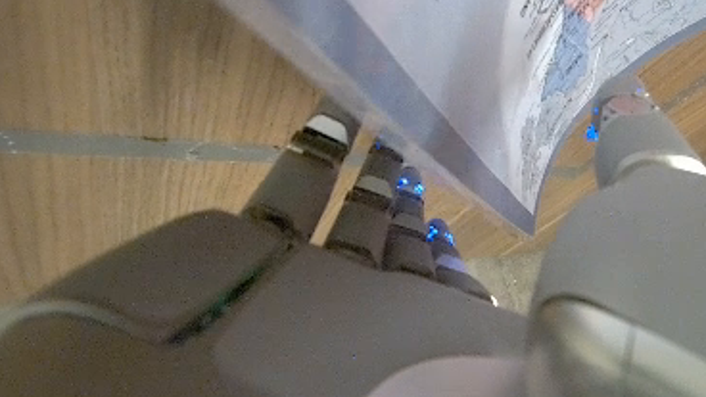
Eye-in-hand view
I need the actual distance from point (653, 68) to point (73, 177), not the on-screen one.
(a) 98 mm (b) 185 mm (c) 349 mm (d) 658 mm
(c)
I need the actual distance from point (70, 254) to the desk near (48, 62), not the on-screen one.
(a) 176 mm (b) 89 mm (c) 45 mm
(a)
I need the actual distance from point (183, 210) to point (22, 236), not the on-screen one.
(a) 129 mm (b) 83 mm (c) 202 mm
(b)
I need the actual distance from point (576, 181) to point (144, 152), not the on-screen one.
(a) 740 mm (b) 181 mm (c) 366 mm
(c)
